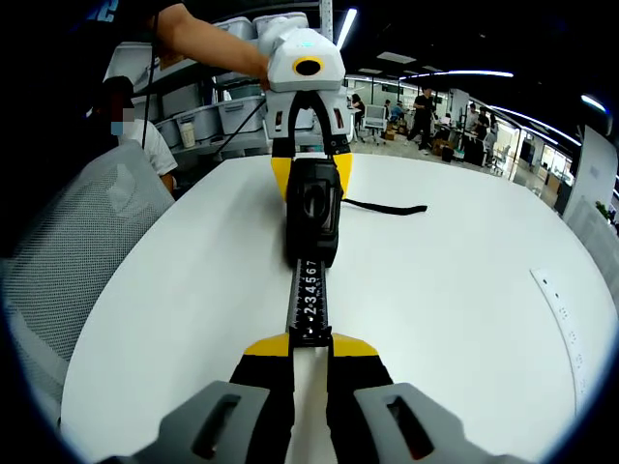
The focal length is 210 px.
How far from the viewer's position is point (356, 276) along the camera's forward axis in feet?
0.593

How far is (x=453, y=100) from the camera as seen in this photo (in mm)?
3827

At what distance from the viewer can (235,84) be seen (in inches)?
70.94

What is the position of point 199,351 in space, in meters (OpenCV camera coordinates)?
(-0.085, 0.084, 0.120)

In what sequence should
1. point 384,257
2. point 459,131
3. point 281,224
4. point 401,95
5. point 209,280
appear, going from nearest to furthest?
point 209,280
point 384,257
point 281,224
point 459,131
point 401,95

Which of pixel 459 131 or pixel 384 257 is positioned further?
pixel 459 131

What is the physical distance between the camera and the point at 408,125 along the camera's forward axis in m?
4.389

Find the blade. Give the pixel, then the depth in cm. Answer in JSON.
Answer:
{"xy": [310, 295], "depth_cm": 14.8}

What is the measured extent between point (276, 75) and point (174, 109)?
2.294 m

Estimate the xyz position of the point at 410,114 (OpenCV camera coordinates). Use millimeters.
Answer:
(2623, -3343, 4288)

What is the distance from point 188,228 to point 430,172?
0.517 metres

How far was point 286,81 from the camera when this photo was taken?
157 mm

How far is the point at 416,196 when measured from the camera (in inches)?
12.26

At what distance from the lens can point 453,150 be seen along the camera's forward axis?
3195 millimetres

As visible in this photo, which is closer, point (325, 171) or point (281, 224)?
point (325, 171)

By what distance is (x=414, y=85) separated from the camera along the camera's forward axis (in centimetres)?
426.6

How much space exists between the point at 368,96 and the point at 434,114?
2075mm

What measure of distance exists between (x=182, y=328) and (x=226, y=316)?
0.043 metres
